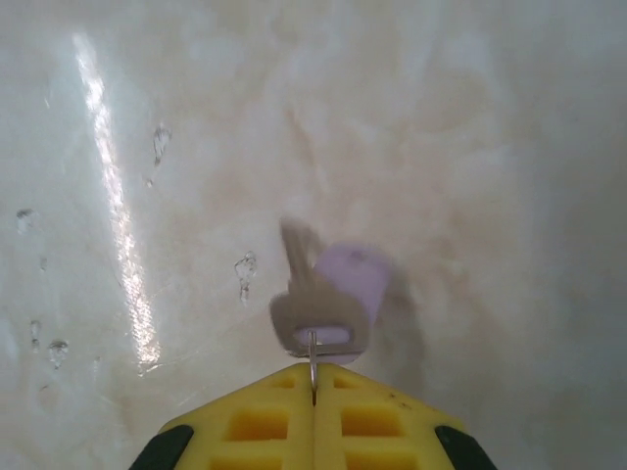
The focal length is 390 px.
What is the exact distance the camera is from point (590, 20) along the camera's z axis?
0.413 ft

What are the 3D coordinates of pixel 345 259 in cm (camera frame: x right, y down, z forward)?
(1.1, 0.7, 13.1)

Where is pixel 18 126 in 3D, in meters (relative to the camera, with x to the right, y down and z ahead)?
(-0.101, -0.038, 0.130)

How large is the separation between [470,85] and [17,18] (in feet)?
0.502

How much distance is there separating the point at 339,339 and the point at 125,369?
0.075 meters

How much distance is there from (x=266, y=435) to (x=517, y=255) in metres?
0.102

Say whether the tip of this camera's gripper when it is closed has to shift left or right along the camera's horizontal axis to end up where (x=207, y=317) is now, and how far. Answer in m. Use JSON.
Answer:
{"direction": "left", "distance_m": 0.037}

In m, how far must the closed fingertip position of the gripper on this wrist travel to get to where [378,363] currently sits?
0.045

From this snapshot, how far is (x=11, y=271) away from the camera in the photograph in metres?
0.132

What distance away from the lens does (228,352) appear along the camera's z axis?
132 millimetres

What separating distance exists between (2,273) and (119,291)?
0.041 meters

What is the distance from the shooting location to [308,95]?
128 mm

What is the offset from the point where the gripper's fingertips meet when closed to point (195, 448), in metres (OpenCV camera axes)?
(-0.019, -0.003, -0.035)

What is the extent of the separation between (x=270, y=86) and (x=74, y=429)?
0.450 feet

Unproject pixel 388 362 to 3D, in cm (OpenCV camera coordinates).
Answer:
(2.6, 4.2, 13.2)

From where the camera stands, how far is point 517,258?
0.426ft

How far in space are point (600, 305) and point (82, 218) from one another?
179mm

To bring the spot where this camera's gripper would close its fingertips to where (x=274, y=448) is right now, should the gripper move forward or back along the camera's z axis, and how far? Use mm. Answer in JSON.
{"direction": "back", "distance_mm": 35}

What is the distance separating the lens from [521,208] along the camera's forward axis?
0.129 metres

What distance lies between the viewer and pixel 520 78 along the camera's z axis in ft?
0.417

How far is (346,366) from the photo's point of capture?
0.132 metres

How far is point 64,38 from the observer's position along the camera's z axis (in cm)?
12.8
